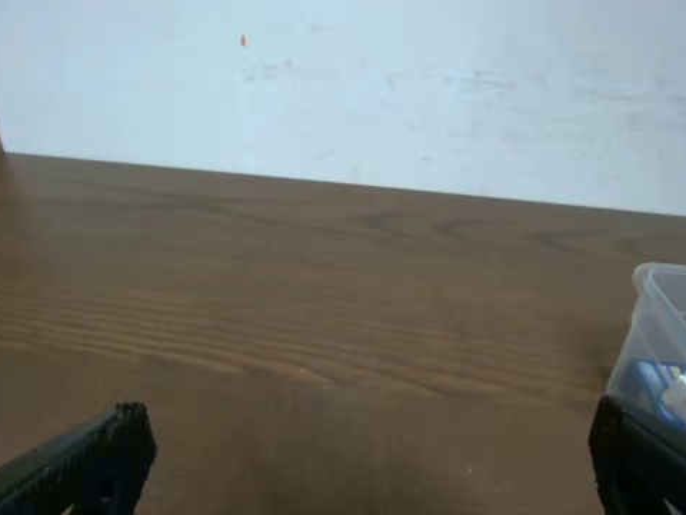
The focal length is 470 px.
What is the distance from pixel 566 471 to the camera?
270mm

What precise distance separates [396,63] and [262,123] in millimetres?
185

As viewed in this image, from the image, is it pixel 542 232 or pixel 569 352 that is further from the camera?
pixel 542 232

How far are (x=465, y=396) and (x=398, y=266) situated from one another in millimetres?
165

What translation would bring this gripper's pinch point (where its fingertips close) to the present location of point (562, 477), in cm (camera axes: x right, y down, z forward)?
(12.7, 9.6, 17.2)

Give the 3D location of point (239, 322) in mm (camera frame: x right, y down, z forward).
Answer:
(-82, 52, 374)

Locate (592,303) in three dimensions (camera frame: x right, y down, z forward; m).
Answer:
(0.228, 0.043, 0.415)

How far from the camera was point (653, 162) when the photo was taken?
0.56m

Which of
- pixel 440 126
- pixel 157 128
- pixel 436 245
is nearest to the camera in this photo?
pixel 436 245

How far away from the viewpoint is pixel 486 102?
1.796ft

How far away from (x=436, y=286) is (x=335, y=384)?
0.15m

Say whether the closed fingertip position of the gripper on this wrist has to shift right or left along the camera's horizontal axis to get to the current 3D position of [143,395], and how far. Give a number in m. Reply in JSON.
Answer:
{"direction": "left", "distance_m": 0.133}

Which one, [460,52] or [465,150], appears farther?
[465,150]

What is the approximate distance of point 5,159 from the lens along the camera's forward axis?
25.37 inches

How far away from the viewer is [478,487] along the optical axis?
260 millimetres

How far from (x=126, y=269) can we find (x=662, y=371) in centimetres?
42.5

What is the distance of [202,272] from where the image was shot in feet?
1.42

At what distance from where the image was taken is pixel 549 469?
27.0cm

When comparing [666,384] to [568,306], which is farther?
[568,306]

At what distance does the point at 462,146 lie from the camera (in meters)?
0.58

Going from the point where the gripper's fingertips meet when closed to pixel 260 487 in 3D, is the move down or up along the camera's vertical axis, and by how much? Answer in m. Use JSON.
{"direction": "down", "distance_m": 0.093}

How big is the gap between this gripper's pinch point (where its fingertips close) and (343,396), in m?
0.23

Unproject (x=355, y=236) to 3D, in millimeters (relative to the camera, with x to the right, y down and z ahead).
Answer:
(14, -22, 503)

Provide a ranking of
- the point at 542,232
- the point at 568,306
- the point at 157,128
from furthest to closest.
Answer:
the point at 157,128, the point at 542,232, the point at 568,306

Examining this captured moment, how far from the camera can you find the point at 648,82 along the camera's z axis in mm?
511

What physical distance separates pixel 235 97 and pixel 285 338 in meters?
0.36

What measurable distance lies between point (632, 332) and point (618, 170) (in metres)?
0.35
